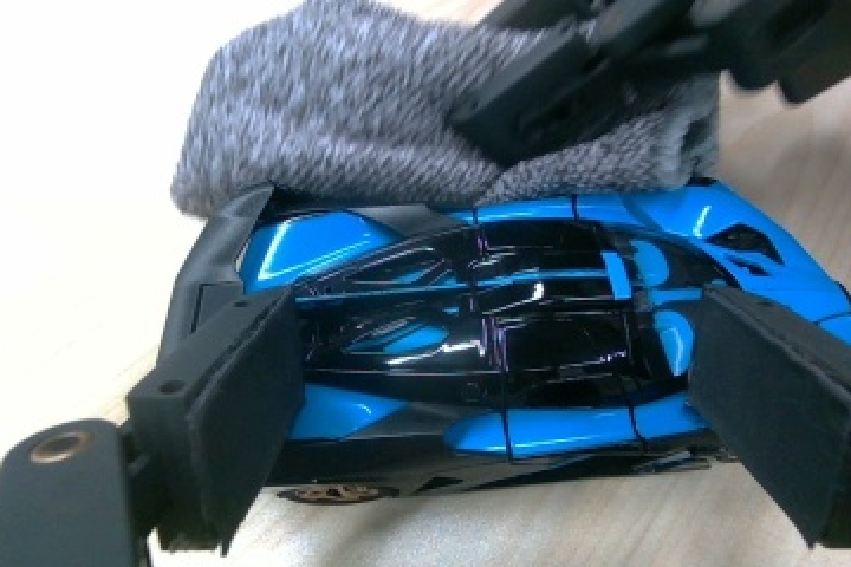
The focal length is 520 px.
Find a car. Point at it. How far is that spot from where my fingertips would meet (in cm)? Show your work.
Where the fingertips would meet: pixel (490, 317), depth ≈ 11.4 cm
Car: pixel (499, 317), depth ≈ 9.8 cm
Forward = object depth - fingertip depth = 9.8 - 11.4 = -1.6 cm
Right of the fingertips ≈ 0.0 cm
Down from the fingertips ≈ -0.1 cm
Straight-line distance = √(forward² + right² + down²) = √((-1.6)² + 0.0² + (-0.1)²) = 1.6 cm
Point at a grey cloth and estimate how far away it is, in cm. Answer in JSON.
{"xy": [334, 86], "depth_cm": 12.6}
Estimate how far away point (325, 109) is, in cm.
12.6
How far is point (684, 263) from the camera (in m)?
0.104
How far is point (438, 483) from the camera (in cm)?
10.6
